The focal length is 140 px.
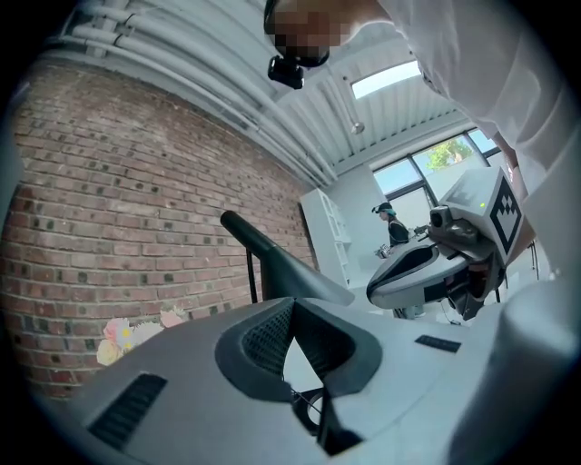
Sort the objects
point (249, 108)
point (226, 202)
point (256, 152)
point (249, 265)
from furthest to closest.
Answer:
1. point (256, 152)
2. point (249, 108)
3. point (226, 202)
4. point (249, 265)

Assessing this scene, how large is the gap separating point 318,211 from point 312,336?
1508mm

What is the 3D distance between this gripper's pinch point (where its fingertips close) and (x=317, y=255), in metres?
1.415

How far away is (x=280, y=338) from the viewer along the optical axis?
3.12 inches

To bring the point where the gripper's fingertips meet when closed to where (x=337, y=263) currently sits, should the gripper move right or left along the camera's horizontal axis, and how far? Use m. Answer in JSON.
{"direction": "right", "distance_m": 0.450}

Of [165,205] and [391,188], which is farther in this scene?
[391,188]

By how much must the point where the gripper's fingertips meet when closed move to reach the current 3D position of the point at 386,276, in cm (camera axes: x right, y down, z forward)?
(9.5, -0.4, 1.9)

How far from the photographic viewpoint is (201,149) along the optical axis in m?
0.759

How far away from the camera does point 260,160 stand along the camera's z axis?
134.8 cm

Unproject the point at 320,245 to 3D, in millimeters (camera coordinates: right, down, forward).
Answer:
(310, 151, 1468)

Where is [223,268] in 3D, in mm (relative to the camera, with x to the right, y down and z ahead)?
(-367, 196, 675)

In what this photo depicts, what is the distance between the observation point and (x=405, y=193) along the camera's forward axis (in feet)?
7.224

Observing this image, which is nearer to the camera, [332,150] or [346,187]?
[332,150]

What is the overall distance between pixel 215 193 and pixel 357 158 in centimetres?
272.5

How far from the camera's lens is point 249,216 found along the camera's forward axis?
961mm

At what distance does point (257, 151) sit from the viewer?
137.7 centimetres

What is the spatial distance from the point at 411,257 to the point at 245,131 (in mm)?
1739

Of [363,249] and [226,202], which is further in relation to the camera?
[363,249]

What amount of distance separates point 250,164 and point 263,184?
22.9 centimetres

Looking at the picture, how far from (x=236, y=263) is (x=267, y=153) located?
4.574ft

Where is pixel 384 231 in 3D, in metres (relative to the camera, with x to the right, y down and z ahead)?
(1.577, -0.013, 2.094)

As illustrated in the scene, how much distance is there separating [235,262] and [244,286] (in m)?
0.152

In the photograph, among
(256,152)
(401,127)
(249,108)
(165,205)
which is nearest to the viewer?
(165,205)

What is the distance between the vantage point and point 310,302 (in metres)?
0.094

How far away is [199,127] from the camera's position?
0.782 meters

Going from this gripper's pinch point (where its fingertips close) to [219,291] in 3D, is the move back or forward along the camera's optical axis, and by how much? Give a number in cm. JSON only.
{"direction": "forward", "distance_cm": 50.0}

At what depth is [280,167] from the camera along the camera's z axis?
5.671 feet
